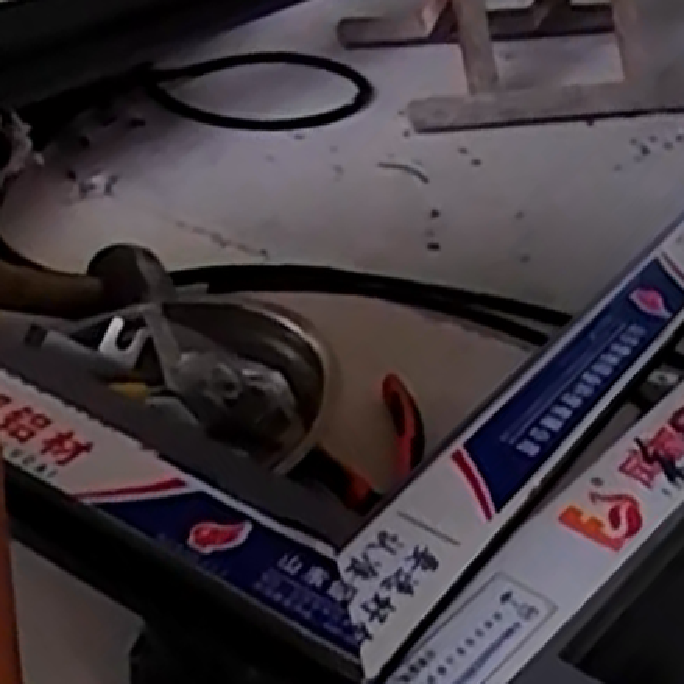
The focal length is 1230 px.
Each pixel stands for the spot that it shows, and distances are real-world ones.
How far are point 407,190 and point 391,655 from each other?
66.3cm

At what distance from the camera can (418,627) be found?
41.0 cm

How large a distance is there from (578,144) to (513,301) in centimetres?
37.7

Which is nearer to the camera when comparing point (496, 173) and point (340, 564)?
point (340, 564)

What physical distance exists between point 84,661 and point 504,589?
0.215m

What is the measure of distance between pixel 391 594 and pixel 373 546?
0.080ft

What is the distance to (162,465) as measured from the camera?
46.5 centimetres

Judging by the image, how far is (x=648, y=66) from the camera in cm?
120.7

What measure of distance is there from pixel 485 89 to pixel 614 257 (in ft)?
0.892

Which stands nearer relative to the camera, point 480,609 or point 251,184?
point 480,609

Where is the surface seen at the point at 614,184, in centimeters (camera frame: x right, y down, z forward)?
(24.0, -13.8, 108.1)

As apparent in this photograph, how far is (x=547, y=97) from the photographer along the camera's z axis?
1.211 metres

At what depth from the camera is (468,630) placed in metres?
0.423

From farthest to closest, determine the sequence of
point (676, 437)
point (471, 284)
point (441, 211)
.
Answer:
point (441, 211)
point (471, 284)
point (676, 437)

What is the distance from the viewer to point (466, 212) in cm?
99.5

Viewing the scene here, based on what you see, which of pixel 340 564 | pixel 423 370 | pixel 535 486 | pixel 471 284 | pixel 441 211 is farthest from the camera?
pixel 441 211

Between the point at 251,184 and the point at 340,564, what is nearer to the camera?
the point at 340,564

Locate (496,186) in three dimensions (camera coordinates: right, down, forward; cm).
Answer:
(13.0, -13.1, 103.7)

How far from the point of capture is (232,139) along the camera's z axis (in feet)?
3.505

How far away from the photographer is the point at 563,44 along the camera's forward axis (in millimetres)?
1249

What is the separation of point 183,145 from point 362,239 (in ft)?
0.697

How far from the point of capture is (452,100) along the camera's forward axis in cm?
114.1

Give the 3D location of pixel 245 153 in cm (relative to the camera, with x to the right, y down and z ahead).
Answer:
(-8.2, -16.0, 104.4)
